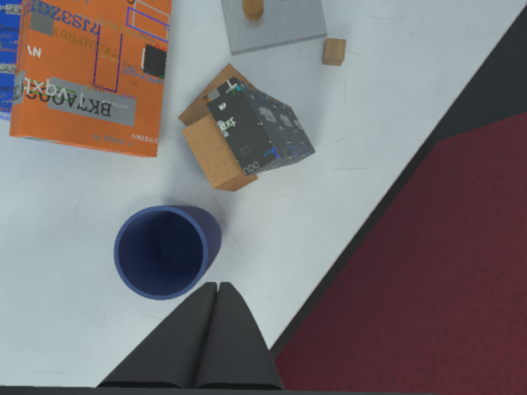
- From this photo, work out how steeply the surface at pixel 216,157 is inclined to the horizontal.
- 0 degrees.
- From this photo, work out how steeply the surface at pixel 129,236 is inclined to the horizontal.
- 90 degrees.
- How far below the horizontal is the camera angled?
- 89 degrees.
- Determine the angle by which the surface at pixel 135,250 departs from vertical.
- 1 degree.
